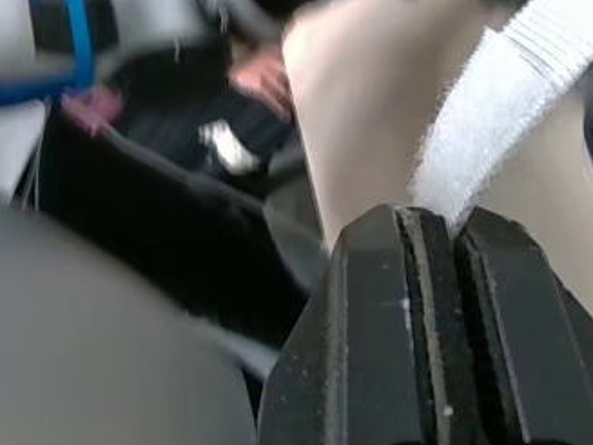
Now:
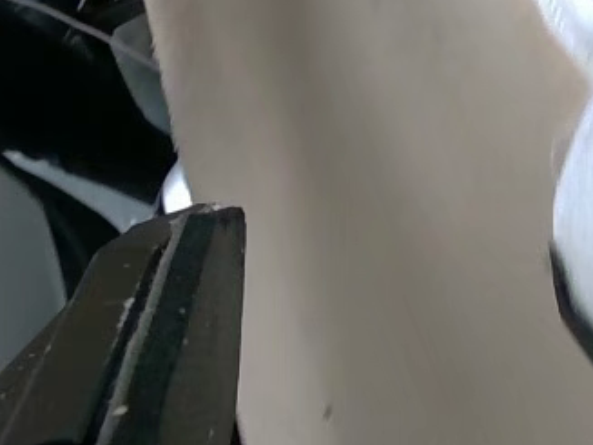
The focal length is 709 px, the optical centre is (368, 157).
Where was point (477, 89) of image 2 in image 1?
[574, 268]
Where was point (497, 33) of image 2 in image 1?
[588, 226]
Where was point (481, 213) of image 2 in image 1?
hidden
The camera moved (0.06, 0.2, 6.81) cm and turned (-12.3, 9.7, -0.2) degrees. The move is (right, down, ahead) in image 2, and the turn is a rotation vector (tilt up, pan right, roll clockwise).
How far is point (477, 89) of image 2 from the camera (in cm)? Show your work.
Same point in image 1: (574, 268)
Lens distortion: small
With the camera's turn undone = (574, 268) rotated by (12.3, -9.7, 0.2) degrees = (447, 114)
Disparity in x = 447 - 477 = -30 px
Pixels from centre = 447 - 368 = 79 px
Depth = (focal length * move right - pixels from centre * move ahead) / disparity = (709 * 0.06 - 79 * 6.81) / (-30) = (42.54 - 537.99) / (-30) = -495.45 / (-30) = 16.5 cm
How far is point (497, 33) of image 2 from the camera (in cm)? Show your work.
Same point in image 1: (588, 226)
Lens distortion: small
With the camera's turn undone = (588, 226) rotated by (12.3, -9.7, 0.2) degrees = (462, 74)
Disparity in y = 74 - 33 = 41 px
Pixels from centre = 74 - 157 = -83 px
Depth = (focal length * move down - pixels from centre * move ahead) / disparity = (709 * 0.2 - (-83) * 6.81) / 41 = (141.8 - (-565.23)) / 41 = 707.03 / 41 = 17.2 cm
